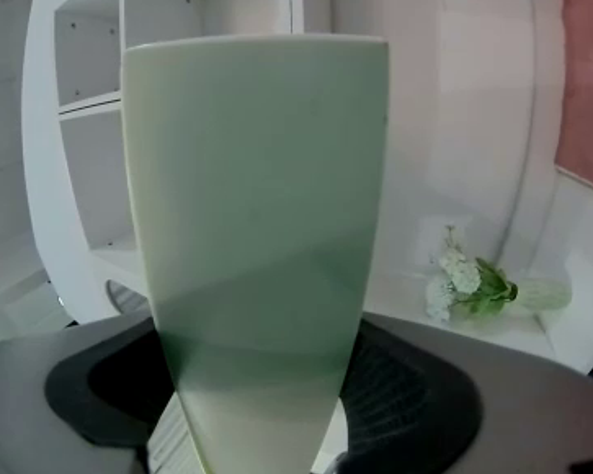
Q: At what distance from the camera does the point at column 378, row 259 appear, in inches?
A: about 23.8 inches
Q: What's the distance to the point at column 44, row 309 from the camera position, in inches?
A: about 102.2 inches
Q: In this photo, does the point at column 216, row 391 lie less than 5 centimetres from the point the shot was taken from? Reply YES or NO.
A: NO
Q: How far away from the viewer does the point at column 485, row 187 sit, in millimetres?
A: about 455 millimetres
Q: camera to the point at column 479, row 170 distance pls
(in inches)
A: about 17.5 inches
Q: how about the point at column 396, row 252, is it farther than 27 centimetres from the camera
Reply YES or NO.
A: YES
